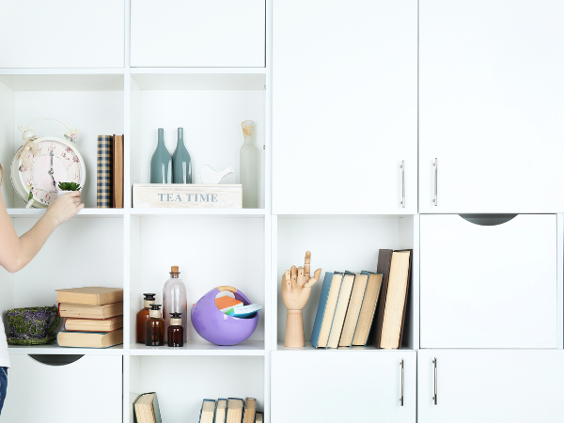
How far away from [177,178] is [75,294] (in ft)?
1.83

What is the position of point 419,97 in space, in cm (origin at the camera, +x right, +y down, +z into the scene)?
(45, -38, 182)

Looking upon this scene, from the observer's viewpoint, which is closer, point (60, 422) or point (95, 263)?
point (60, 422)

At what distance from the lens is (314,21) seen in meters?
1.80

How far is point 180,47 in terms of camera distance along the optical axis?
5.86ft

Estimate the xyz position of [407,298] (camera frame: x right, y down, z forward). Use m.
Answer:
(0.42, 0.29, 1.85)

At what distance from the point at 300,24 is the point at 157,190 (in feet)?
2.42

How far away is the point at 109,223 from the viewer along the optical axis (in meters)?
2.03

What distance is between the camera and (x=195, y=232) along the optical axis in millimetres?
2072

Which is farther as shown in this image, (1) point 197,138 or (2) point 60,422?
(1) point 197,138

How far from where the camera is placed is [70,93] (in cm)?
204

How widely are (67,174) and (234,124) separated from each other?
0.67m

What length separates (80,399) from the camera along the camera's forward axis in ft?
5.67

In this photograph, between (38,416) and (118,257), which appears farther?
(118,257)

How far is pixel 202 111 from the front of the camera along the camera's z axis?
2.08 m

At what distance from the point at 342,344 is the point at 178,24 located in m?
1.22

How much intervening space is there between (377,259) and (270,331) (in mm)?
564

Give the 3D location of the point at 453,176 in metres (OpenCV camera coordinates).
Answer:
(0.56, -0.12, 1.81)

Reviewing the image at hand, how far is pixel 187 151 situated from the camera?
201 centimetres

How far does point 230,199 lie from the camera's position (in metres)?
1.83

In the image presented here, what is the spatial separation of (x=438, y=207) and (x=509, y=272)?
12.4 inches
